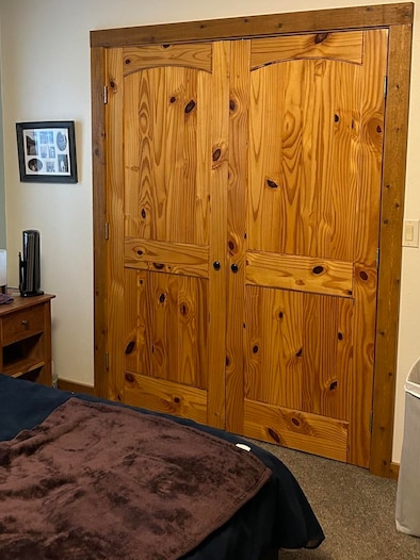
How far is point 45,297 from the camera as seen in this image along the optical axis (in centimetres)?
388

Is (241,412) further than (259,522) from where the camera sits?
Yes

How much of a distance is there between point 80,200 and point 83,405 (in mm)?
1639

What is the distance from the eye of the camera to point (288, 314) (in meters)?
3.47

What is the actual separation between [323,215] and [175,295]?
3.17 feet

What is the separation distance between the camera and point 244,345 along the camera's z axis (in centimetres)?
361

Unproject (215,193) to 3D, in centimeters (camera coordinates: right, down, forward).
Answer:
(3, -46, 351)

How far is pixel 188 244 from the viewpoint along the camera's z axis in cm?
366

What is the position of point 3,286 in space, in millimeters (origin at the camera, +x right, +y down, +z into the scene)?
(-1180, 40, 3785)

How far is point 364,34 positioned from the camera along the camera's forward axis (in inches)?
120

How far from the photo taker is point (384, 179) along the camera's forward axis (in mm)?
3100

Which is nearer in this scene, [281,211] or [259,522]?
[259,522]

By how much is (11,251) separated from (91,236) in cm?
66

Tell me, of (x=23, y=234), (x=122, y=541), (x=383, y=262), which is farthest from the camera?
(x=23, y=234)

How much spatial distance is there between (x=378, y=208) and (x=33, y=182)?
2109 millimetres

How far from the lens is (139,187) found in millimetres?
3745

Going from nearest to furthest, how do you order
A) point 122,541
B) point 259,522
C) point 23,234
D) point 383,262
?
1. point 122,541
2. point 259,522
3. point 383,262
4. point 23,234

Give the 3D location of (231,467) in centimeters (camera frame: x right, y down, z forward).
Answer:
(7, 61, 226)

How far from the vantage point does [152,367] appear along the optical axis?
153 inches

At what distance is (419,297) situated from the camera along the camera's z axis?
3.15 metres

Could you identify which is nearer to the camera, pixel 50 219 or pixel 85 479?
pixel 85 479

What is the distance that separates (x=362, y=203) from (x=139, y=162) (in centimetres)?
127
